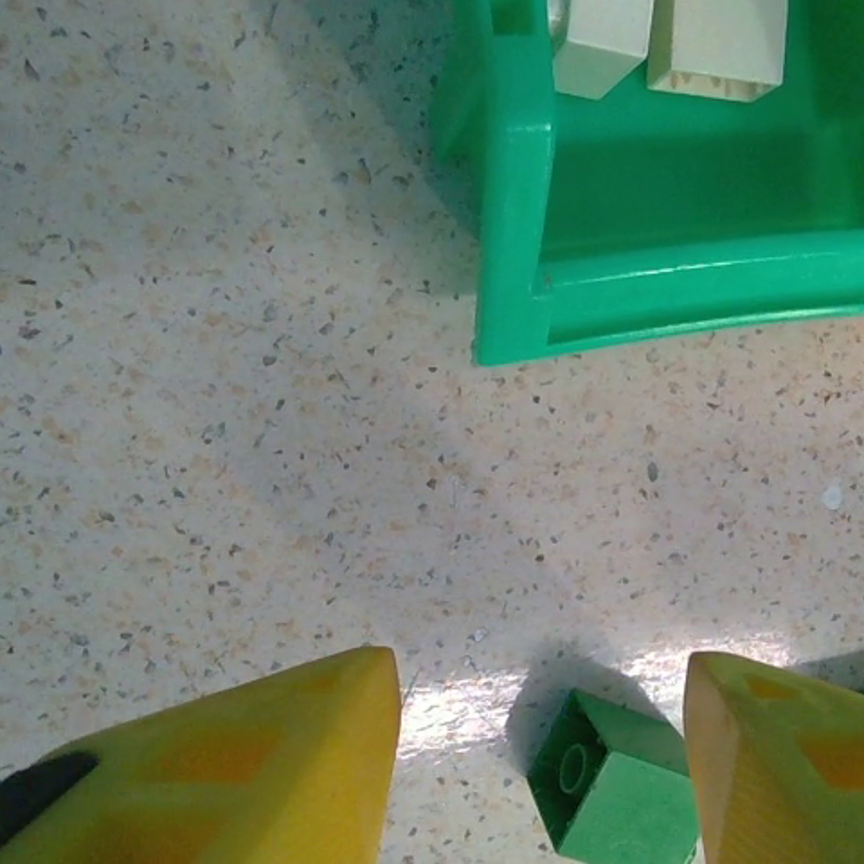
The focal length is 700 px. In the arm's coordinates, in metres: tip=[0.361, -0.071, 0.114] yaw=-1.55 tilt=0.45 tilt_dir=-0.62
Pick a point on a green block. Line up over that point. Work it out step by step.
Green block: at (609, 782)
Where the gripper would land: (437, 515)
Offset right in the picture ≈ 0.039 m
Offset up in the picture ≈ -0.066 m
Picture right, in the arm's axes = (cos(yaw), sin(yaw)) = (cos(-1.55), sin(-1.55)) = (0.021, -1.000)
Picture up, in the arm's axes = (-sin(yaw), cos(yaw)) = (1.000, 0.021)
Move = offset right × picture right + offset up × picture up = 0.039 × (0.021, -1.000) + (-0.066) × (1.000, 0.021) = (-0.065, -0.040) m
New position = tip + move = (0.361, -0.071) + (-0.065, -0.040) = (0.296, -0.111) m
Distance to move = √((-0.065)² + (-0.040)²) = 0.076 m
Lined up before the move (within 0.02 m)? 0.076 ≥ 0.02, so no
